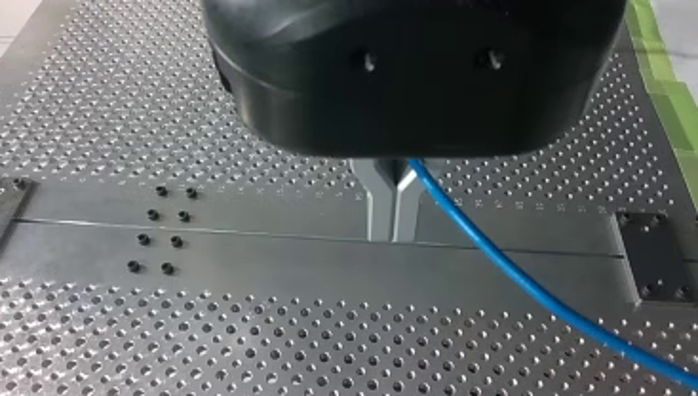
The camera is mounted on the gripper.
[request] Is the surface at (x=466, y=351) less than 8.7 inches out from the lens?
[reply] No.
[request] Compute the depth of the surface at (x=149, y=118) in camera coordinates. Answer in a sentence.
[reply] From the viewpoint of this photo, the surface at (x=149, y=118) is 25.5 inches away.
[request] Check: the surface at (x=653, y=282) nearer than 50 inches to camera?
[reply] Yes.
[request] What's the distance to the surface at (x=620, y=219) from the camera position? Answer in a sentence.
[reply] Relative to the camera, the surface at (x=620, y=219) sits at a depth of 22.0 inches.
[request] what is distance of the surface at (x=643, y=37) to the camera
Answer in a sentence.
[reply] The camera is separated from the surface at (x=643, y=37) by 30.1 inches.
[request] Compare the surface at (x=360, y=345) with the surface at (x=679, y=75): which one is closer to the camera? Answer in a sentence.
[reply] Between the surface at (x=360, y=345) and the surface at (x=679, y=75), the one closer to the camera is the surface at (x=360, y=345).
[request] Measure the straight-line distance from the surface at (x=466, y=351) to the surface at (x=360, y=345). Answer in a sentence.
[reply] A string stretched from the surface at (x=466, y=351) to the surface at (x=360, y=345) would measure 3.4 inches.
